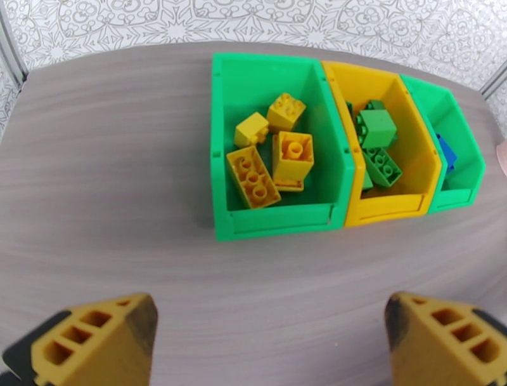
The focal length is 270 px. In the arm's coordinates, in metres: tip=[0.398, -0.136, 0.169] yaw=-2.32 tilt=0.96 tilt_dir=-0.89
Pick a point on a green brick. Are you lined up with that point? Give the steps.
Green brick: pixel (376, 127)
Going straight down, the gripper lands at: (233, 309)
Gap right in the picture ≈ 0.140 m
Gap up in the picture ≈ 0.180 m
Picture right, in the arm's axes = (cos(yaw), sin(yaw)) = (cos(-2.32), sin(-2.32)) = (-0.681, -0.732)
Picture up, in the arm's axes = (-sin(yaw), cos(yaw)) = (0.732, -0.681)
Move = gap right · picture right + gap up · picture up = 0.140 · (-0.681, -0.732) + 0.180 · (0.732, -0.681) = (0.036, -0.225) m
New position = tip + move = (0.398, -0.136) + (0.036, -0.225) = (0.434, -0.361) m
Length of the move = √(0.036² + (-0.225)²) = 0.228 m
Lined up (within 0.02 m)? 0.228 ≥ 0.02, so no
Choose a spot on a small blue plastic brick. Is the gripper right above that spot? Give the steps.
Small blue plastic brick: pixel (449, 154)
Going straight down, the gripper lands at: (233, 309)
Gap right in the picture ≈ 0.268 m
Gap up in the picture ≈ 0.169 m
Picture right, in the arm's axes = (cos(yaw), sin(yaw)) = (cos(-2.32), sin(-2.32)) = (-0.681, -0.732)
Picture up, in the arm's axes = (-sin(yaw), cos(yaw)) = (0.732, -0.681)
Move = gap right · picture right + gap up · picture up = 0.268 · (-0.681, -0.732) + 0.169 · (0.732, -0.681) = (-0.059, -0.311) m
New position = tip + move = (0.398, -0.136) + (-0.059, -0.311) = (0.339, -0.447) m
Length of the move = √((-0.059)² + (-0.311)²) = 0.317 m
Lined up (within 0.02 m)? 0.317 ≥ 0.02, so no
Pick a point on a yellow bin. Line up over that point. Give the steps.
Yellow bin: pixel (356, 85)
Going straight down, the gripper lands at: (233, 309)
Gap right in the picture ≈ 0.133 m
Gap up in the picture ≈ 0.252 m
Picture right, in the arm's axes = (cos(yaw), sin(yaw)) = (cos(-2.32), sin(-2.32)) = (-0.681, -0.732)
Picture up, in the arm's axes = (-sin(yaw), cos(yaw)) = (0.732, -0.681)
Move = gap right · picture right + gap up · picture up = 0.133 · (-0.681, -0.732) + 0.252 · (0.732, -0.681) = (0.094, -0.269) m
New position = tip + move = (0.398, -0.136) + (0.094, -0.269) = (0.492, -0.405) m
Length of the move = √(0.094² + (-0.269)²) = 0.285 m
Lined up before moving (within 0.02 m)? 0.285 ≥ 0.02, so no
